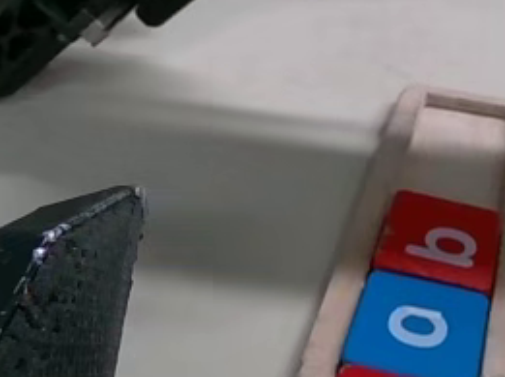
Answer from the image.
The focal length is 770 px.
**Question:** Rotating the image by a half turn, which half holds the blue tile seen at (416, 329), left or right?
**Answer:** left

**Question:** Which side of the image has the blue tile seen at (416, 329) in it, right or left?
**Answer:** right

